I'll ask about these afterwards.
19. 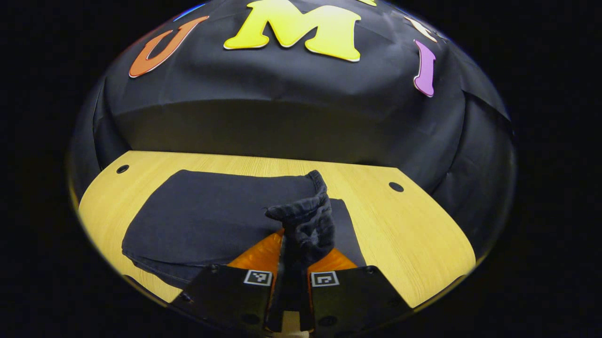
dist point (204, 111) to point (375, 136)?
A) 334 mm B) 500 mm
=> B) 500 mm
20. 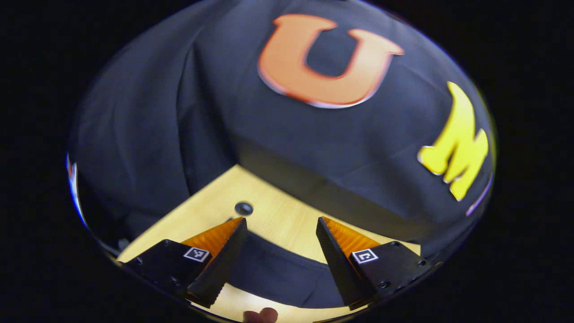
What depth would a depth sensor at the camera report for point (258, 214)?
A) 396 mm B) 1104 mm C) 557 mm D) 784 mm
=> A) 396 mm
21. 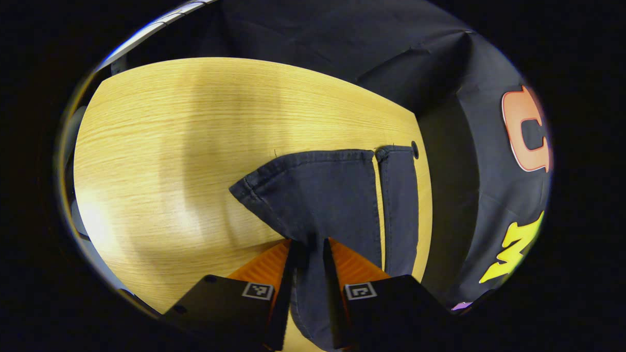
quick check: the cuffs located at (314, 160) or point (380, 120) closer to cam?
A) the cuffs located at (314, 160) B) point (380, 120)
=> A) the cuffs located at (314, 160)
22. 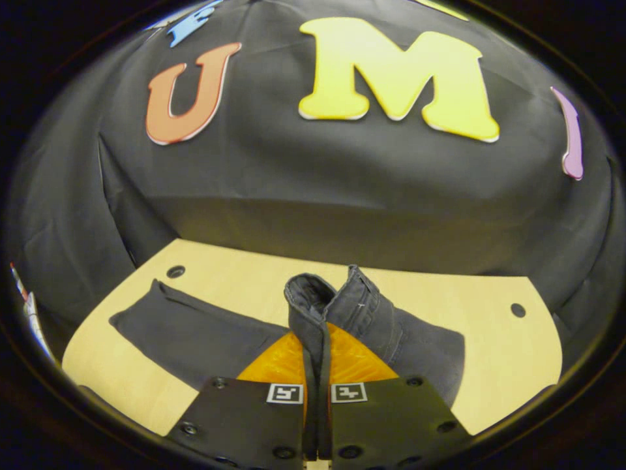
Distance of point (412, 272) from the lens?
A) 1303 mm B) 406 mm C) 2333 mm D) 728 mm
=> B) 406 mm
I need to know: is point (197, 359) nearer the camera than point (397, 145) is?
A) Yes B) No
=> A) Yes
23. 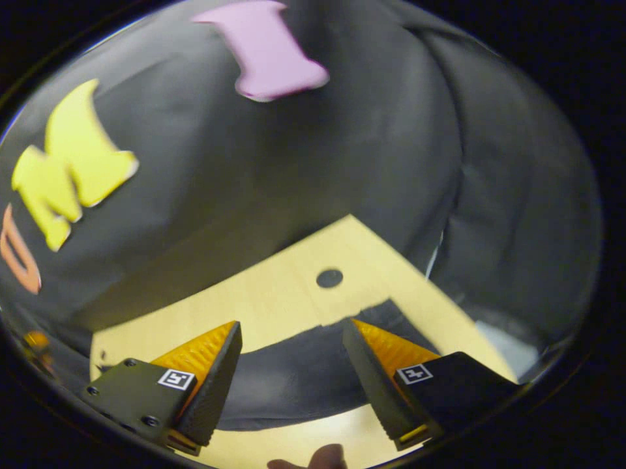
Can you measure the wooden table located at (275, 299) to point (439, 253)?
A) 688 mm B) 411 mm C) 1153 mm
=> A) 688 mm
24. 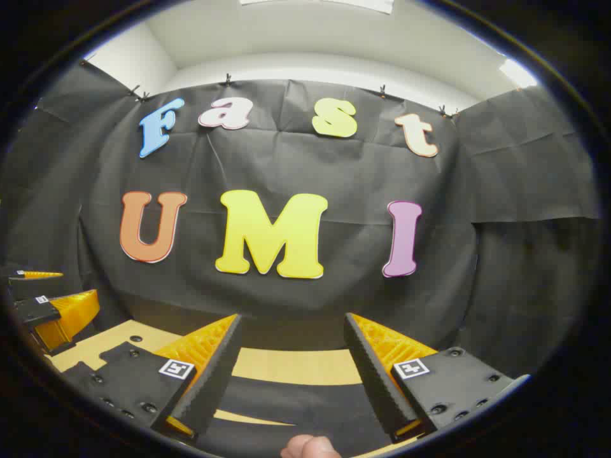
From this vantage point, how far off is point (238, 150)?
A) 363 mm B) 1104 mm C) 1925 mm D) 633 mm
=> D) 633 mm
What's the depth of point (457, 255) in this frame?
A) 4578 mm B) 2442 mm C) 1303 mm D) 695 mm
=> D) 695 mm
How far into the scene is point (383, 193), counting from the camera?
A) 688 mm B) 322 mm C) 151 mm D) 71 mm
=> A) 688 mm
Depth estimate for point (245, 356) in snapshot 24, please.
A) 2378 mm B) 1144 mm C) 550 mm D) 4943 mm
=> C) 550 mm
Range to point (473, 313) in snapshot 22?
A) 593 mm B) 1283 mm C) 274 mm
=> C) 274 mm
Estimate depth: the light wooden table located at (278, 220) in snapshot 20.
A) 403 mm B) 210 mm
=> A) 403 mm
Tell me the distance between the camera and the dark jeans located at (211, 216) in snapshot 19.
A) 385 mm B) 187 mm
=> B) 187 mm
